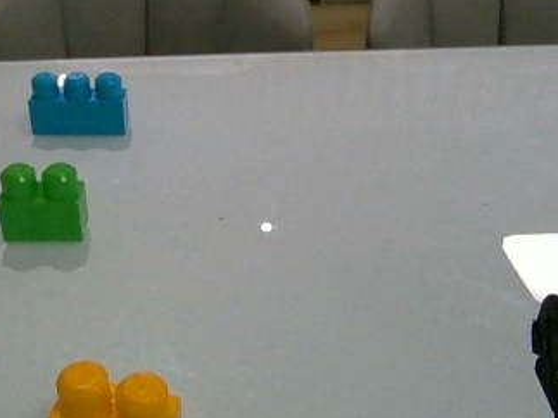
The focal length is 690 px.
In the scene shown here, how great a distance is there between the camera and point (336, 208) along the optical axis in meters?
0.60

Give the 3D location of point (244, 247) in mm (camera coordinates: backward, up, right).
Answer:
(-548, -30, -28)

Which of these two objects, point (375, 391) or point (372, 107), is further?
point (372, 107)

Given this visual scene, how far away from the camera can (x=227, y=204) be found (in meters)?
0.60

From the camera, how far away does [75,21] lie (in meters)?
1.01

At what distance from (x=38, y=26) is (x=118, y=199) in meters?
0.51

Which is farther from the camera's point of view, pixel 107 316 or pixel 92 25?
pixel 92 25

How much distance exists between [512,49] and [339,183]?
1.433 ft

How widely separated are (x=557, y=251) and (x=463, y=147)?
17.2cm

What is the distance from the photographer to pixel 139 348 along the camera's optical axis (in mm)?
451

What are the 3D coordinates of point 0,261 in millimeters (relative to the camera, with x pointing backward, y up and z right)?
(-512, -41, -214)

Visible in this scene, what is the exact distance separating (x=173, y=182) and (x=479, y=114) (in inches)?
13.94

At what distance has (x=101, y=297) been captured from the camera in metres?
0.49

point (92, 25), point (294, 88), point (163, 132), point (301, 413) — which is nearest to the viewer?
point (301, 413)

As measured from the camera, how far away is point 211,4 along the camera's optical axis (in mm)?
1014

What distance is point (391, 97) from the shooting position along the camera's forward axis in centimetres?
80.3

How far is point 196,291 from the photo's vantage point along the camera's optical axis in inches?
19.72

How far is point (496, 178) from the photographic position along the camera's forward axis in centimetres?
65.8

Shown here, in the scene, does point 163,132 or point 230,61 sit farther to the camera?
point 230,61

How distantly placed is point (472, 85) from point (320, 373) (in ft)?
1.66

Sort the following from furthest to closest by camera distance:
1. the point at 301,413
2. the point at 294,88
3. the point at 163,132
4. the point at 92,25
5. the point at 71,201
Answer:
the point at 92,25 > the point at 294,88 > the point at 163,132 > the point at 71,201 > the point at 301,413

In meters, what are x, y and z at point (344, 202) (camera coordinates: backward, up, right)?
(-0.609, 0.006, 0.054)

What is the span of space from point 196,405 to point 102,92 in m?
0.35
